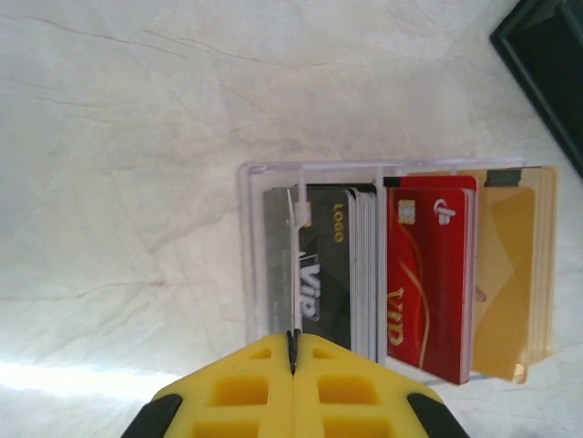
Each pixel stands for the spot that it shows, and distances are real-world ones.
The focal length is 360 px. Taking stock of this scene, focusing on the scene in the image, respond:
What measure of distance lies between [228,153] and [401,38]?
0.120 metres

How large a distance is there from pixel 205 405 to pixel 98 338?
13.6cm

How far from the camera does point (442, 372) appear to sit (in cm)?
15.6

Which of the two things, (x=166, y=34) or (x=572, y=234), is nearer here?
(x=166, y=34)

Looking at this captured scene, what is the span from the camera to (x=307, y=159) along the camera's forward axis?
193 millimetres

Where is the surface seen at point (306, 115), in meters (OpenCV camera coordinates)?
(0.010, -0.056, 0.190)

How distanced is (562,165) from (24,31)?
12.82 inches

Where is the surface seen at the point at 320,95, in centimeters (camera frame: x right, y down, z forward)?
(1.8, -6.7, 19.1)

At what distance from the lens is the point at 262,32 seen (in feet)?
0.586

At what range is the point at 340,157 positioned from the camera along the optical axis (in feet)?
0.651

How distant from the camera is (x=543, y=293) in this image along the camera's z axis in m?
0.150

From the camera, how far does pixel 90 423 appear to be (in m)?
0.173

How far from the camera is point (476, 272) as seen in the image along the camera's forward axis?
0.150 m

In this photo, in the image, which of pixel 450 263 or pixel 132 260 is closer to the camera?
pixel 450 263

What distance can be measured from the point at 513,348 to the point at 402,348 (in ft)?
0.151

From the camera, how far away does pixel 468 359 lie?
0.152 m

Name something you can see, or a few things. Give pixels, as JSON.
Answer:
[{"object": "clear tray", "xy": [244, 256]}]

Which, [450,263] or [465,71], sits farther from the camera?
[465,71]
